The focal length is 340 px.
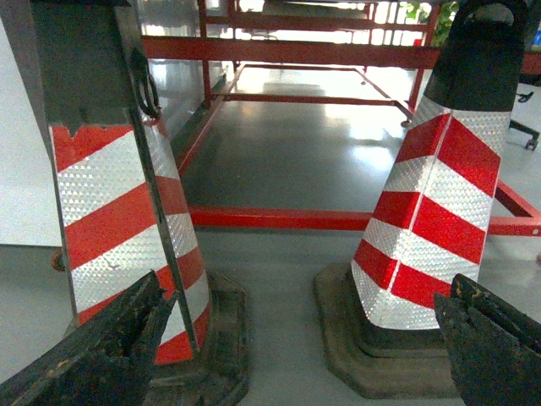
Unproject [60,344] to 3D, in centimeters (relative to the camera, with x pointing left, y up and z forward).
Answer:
(5.0, -3.1, 7.9)

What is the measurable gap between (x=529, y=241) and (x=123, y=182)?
3.924 feet

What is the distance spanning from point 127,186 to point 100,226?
69 millimetres

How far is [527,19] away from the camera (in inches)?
18.21

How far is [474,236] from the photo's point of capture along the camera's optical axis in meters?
0.577

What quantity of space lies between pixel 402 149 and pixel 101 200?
49.2 centimetres

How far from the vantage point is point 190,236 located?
23.18 inches

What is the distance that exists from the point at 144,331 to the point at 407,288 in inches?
23.76

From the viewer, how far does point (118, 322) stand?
0.085m

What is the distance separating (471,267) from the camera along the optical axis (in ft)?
1.980

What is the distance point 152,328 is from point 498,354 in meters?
0.082

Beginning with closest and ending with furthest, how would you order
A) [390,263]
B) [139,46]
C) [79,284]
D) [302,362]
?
[139,46] → [79,284] → [390,263] → [302,362]

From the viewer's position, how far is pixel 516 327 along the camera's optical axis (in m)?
0.077

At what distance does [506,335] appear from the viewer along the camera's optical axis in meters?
0.079

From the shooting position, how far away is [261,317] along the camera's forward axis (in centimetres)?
78.4

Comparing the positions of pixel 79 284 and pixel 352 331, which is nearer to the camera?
pixel 79 284

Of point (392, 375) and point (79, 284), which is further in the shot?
point (392, 375)

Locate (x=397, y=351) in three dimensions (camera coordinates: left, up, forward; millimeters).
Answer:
(-233, -274, 665)

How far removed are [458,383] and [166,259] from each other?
1.460ft

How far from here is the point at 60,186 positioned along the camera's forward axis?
425 millimetres

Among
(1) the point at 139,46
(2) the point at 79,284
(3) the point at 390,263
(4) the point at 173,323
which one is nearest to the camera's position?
(1) the point at 139,46

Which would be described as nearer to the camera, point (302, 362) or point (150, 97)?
point (150, 97)

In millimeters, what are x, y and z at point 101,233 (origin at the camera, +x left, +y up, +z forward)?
(235, -30, 453)
